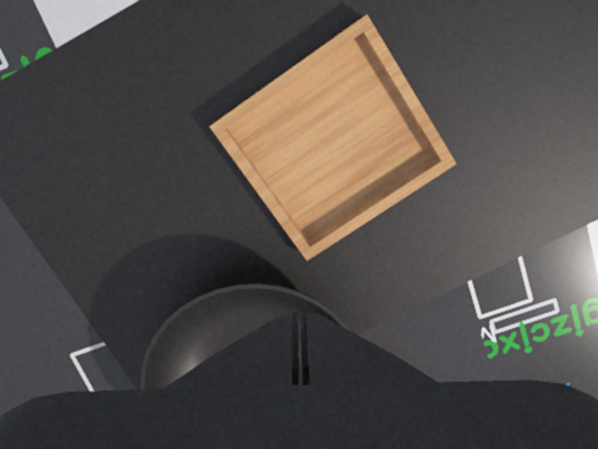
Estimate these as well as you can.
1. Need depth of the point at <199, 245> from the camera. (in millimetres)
Approx. 405 millimetres.
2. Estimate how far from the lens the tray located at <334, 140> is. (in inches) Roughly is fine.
Approx. 15 inches.
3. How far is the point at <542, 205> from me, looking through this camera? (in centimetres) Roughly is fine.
Approx. 40 centimetres.
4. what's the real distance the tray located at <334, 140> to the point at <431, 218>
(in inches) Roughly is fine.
Approx. 4 inches.
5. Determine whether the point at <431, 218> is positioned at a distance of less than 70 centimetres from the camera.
Yes.
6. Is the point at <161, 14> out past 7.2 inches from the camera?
Yes.
